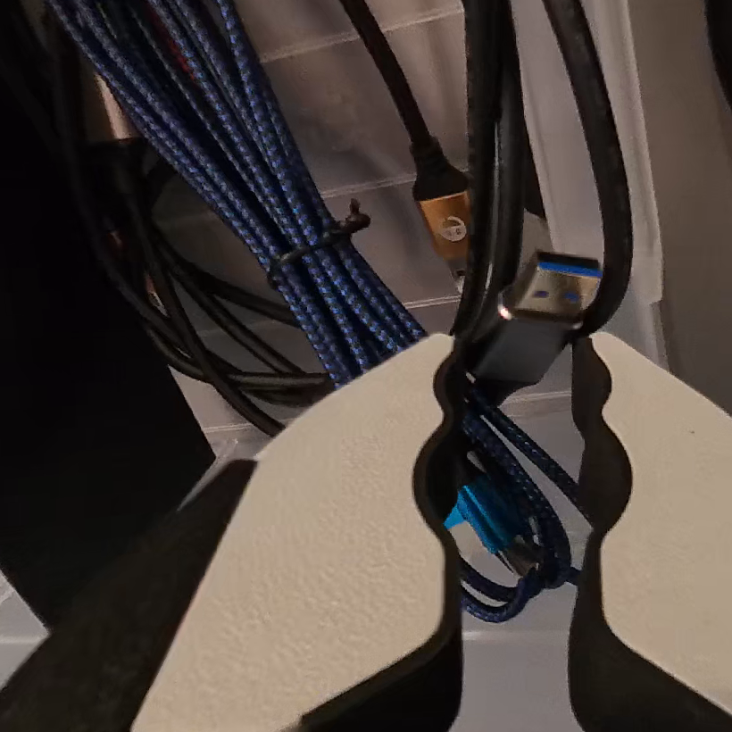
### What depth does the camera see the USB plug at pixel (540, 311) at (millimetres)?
Around 121 millimeters.

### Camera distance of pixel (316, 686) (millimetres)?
Around 68 millimeters.

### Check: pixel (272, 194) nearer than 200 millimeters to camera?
Yes.

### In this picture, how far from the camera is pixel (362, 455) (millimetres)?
Around 97 millimeters.

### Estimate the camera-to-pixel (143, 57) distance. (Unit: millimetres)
Around 162 millimeters.

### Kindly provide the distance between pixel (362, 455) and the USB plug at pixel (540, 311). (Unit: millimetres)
Around 44 millimeters.

